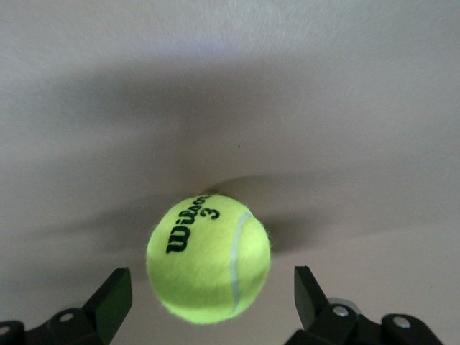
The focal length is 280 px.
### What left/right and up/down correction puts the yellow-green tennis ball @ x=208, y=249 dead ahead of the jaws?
0.0 in to the left and 1.0 in up, roughly.

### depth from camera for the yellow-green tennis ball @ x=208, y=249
Close to 5.3 in.

